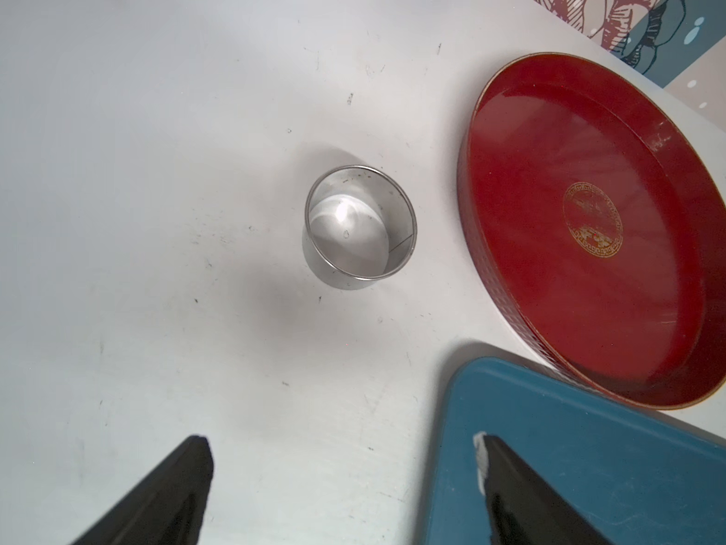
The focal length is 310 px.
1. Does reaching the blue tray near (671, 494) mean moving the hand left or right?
right
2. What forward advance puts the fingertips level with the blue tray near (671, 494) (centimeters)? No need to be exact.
about 8 centimeters
